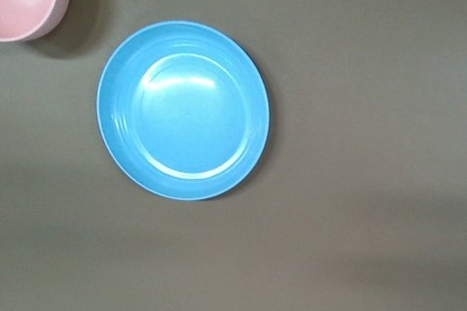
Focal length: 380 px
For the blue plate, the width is 19.8 centimeters.
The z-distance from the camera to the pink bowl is 41.7 centimeters.
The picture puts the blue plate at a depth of 44.3 centimeters.
